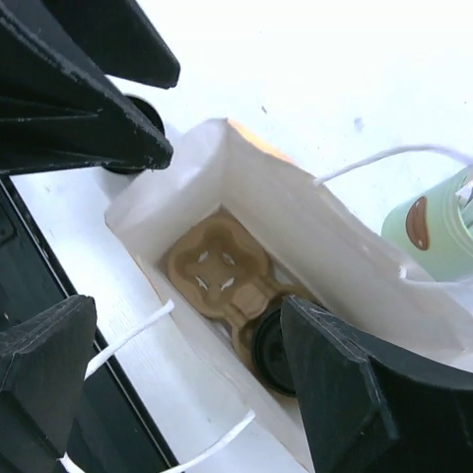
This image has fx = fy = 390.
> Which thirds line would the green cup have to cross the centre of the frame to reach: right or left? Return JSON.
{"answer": "left"}
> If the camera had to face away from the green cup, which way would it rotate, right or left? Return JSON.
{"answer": "left"}
